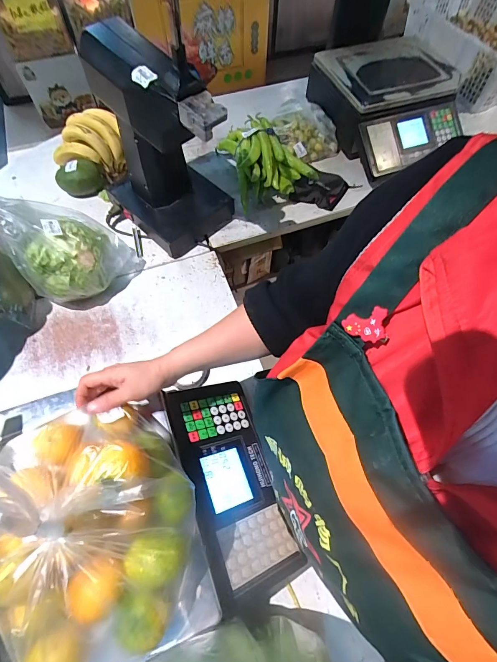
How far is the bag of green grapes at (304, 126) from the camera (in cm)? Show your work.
Opposite edges: (281, 105), (333, 156)
True span ≈ 20.9 cm
Span in the image = √((333 - 281)² + (156 - 105)²) = 73 px
Focal length ≈ 330 px
Distance = focal length · true span / span in the image = 330 · 20.9 / 73 = 94.5 cm
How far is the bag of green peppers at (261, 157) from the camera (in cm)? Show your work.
Opposite edges: (248, 117), (294, 193)
True span ≈ 24.6 cm
Span in the image = √((294 - 248)² + (193 - 117)²) = 89 px
Distance = focal length · true span / span in the image = 330 · 24.6 / 89 = 91.2 cm
